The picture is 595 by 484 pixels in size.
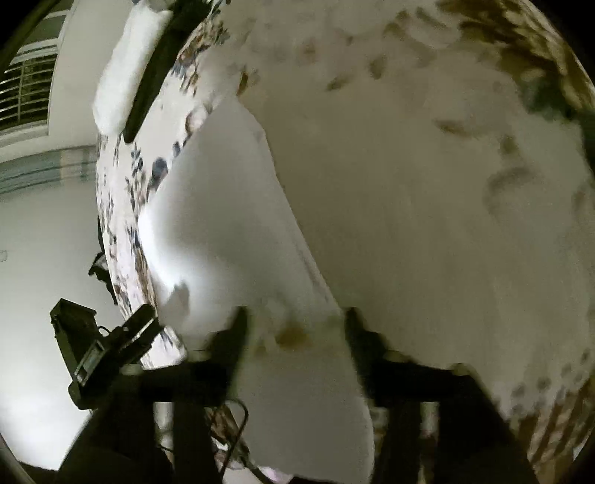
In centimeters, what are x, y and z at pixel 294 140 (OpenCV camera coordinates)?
(-0.1, -7.3, 13.8)

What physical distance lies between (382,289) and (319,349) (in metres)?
0.066

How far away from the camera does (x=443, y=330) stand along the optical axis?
101 millimetres

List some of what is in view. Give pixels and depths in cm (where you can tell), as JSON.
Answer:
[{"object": "garment", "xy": [222, 231], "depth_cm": 19.3}, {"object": "pillow", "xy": [119, 75]}, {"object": "bedspread", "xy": [427, 185], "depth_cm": 9.8}]

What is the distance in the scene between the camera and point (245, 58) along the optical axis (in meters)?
0.151

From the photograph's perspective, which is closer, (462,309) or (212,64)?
(462,309)

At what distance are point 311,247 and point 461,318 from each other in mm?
101

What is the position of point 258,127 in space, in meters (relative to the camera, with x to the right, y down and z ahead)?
(-0.028, -0.093, 0.153)

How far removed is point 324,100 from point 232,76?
115 mm

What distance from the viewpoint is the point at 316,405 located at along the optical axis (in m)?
0.164

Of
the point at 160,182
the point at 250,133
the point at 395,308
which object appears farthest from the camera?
the point at 160,182

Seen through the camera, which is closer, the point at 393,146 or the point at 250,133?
the point at 393,146

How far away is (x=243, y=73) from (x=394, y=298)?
0.708 feet

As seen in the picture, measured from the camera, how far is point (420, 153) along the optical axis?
96 mm

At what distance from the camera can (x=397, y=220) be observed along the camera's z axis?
0.110m

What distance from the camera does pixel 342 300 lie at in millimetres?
137

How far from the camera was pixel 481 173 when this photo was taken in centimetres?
7.9

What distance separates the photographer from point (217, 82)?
0.582 feet
